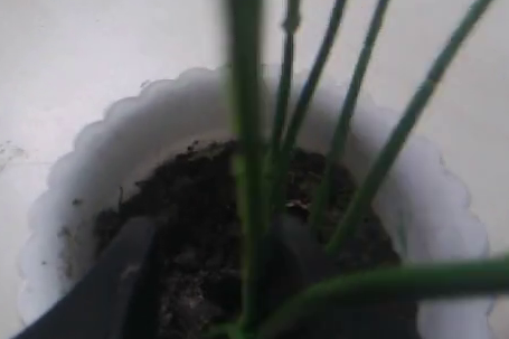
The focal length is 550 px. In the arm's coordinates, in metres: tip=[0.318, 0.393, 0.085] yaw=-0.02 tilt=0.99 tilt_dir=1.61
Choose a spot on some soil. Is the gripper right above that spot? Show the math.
Soil: at (191, 199)
Spot straight below the gripper: (226, 318)
Offset right in the picture ~ -0.012 m
Offset up in the picture ~ 0.038 m
Picture right, in the arm's axes = (cos(yaw), sin(yaw)) = (cos(-0.02), sin(-0.02)) = (1.000, -0.020)
Picture up, in the arm's axes = (-sin(yaw), cos(yaw)) = (0.020, 1.000)
Move = offset right * picture right + offset up * picture up = -0.012 * (1.000, -0.020) + 0.038 * (0.020, 1.000) = (-0.011, 0.038) m
Goal = tip + move = (0.318, 0.393) + (-0.011, 0.038) = (0.307, 0.431) m
Length of the move = sqrt((-0.011)**2 + 0.038**2) = 0.040 m
Lined up (within 0.02 m)? 0.040 >= 0.02, so no
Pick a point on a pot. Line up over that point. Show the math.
Pot: at (101, 157)
Spot straight below the gripper: (226, 318)
Offset right in the picture ~ -0.039 m
Offset up in the picture ~ 0.044 m
Picture right, in the arm's axes = (cos(yaw), sin(yaw)) = (cos(-0.02), sin(-0.02)) = (1.000, -0.020)
Picture up, in the arm's axes = (-sin(yaw), cos(yaw)) = (0.020, 1.000)
Move = offset right * picture right + offset up * picture up = -0.039 * (1.000, -0.020) + 0.044 * (0.020, 1.000) = (-0.038, 0.045) m
Goal = tip + move = (0.318, 0.393) + (-0.038, 0.045) = (0.280, 0.438) m
Length of the move = sqrt((-0.038)**2 + 0.045**2) = 0.059 m
Lined up before moving (within 0.02 m)? 0.059 >= 0.02, so no
